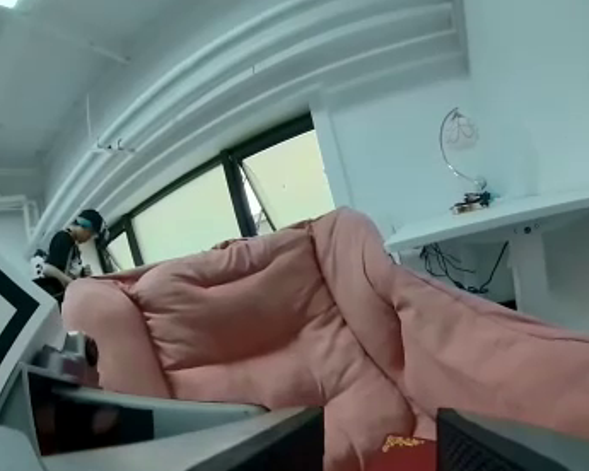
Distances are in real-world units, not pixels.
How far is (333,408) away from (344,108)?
1.701 meters

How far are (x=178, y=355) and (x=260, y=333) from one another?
0.142 meters

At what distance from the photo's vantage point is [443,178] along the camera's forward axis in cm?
135.4

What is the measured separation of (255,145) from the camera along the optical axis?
2219mm

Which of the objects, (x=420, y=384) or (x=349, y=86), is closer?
(x=420, y=384)

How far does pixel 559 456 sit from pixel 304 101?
2056mm

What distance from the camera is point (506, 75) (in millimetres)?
789

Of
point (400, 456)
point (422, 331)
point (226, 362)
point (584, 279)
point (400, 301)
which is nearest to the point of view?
point (400, 456)

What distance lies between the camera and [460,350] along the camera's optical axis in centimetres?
26.1

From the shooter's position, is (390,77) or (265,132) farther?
(265,132)

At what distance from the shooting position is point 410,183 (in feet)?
4.747

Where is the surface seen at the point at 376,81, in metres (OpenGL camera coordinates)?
(0.457, 1.009, -1.526)

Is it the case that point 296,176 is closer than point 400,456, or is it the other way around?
point 400,456

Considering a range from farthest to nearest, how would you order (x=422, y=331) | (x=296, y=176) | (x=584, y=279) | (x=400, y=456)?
1. (x=296, y=176)
2. (x=584, y=279)
3. (x=422, y=331)
4. (x=400, y=456)

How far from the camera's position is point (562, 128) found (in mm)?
506

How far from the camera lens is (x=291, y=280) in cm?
50.3

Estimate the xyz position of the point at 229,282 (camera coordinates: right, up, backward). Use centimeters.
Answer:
(-11.9, -8.2, -47.9)

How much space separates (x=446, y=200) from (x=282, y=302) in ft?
4.260

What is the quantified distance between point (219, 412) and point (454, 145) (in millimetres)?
1046

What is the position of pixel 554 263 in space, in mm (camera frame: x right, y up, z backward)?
(988, -66, -668)

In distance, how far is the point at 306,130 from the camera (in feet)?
6.572

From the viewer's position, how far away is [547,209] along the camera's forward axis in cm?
29.0

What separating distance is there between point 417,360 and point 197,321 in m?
0.365
